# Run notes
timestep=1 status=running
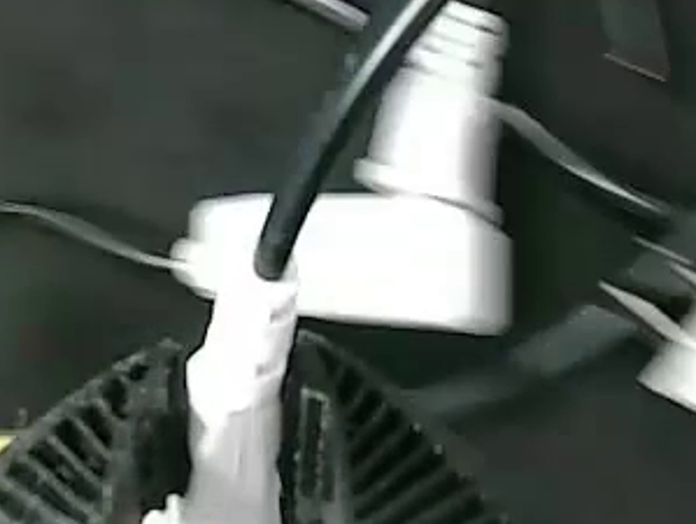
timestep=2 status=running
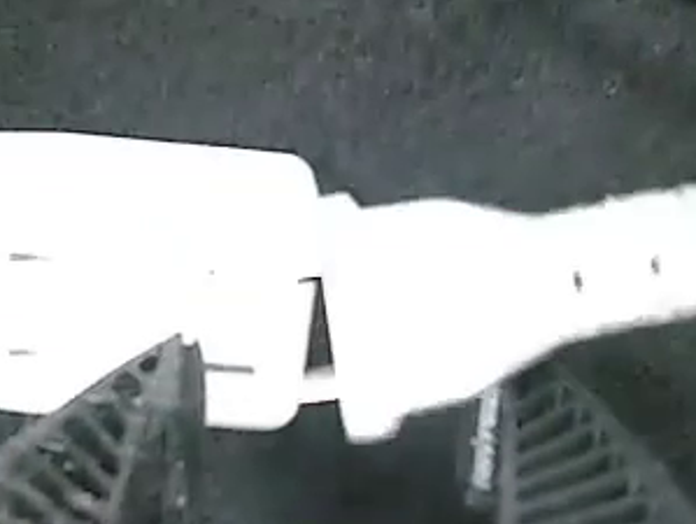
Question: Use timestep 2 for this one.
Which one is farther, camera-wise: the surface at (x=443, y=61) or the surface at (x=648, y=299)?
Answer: The surface at (x=443, y=61), by depth.

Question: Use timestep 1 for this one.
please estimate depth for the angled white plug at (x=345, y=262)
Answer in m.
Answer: 0.193m or so.

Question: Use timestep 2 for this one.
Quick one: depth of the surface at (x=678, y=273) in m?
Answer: It's about 0.111m away.

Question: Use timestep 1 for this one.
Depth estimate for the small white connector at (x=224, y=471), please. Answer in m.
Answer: 0.130m.

